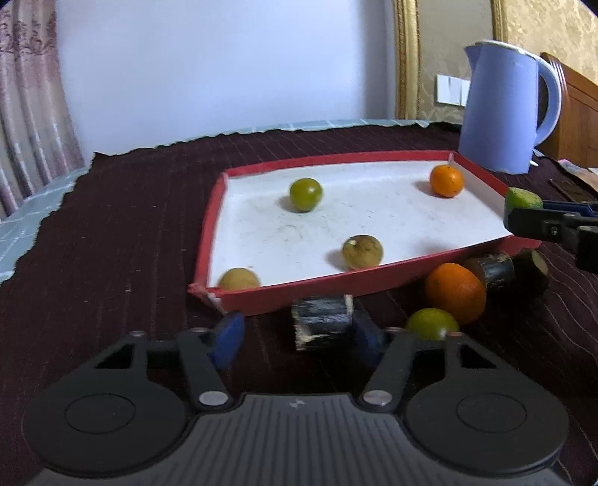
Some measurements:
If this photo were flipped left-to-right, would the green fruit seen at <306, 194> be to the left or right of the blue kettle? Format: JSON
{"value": "right"}
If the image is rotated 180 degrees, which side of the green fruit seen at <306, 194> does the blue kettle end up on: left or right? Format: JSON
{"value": "left"}
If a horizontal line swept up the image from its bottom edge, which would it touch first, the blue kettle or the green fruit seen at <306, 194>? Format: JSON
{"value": "the green fruit"}
